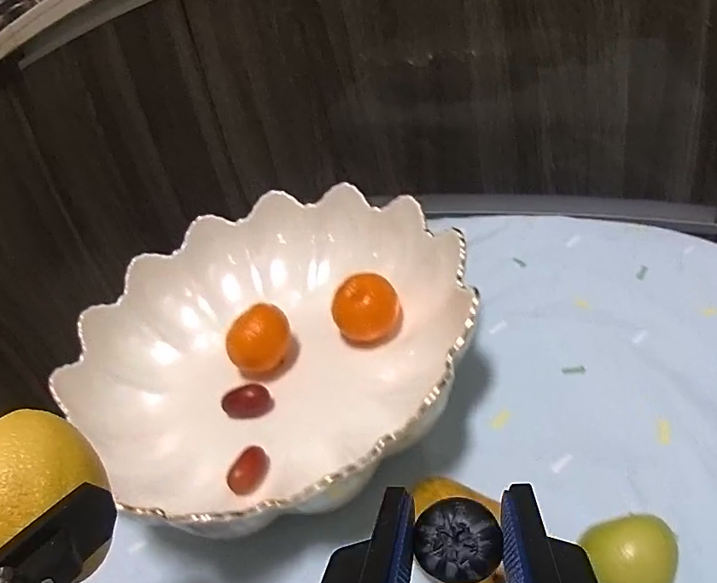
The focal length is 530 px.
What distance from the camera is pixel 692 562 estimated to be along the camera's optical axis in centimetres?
18.5

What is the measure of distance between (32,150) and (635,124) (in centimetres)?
86.1

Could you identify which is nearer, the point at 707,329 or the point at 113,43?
the point at 707,329

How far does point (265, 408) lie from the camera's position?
0.324m

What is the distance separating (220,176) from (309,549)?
535mm

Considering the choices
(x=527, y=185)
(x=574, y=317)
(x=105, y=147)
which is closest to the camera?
(x=574, y=317)

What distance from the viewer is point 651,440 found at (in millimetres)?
246

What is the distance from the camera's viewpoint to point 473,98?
20.08 inches

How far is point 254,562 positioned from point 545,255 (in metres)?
0.299

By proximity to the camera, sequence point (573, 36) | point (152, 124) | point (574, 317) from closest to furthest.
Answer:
point (574, 317) → point (573, 36) → point (152, 124)

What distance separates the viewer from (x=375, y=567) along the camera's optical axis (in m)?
0.086

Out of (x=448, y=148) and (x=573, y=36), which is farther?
(x=448, y=148)

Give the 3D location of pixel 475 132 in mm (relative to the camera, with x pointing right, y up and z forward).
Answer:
(118, 172, 535)

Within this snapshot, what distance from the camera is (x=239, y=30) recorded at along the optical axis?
0.534 metres

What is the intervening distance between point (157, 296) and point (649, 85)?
0.481m

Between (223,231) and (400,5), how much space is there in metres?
0.278

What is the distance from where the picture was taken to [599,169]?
510 mm

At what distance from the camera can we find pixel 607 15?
0.405 meters

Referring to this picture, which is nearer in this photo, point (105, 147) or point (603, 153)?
point (603, 153)

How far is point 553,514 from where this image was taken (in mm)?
230

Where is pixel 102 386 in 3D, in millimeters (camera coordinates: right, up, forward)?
(-184, -60, 339)

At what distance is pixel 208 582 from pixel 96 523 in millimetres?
151

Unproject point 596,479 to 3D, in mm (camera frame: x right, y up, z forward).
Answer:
(121, -96, 238)
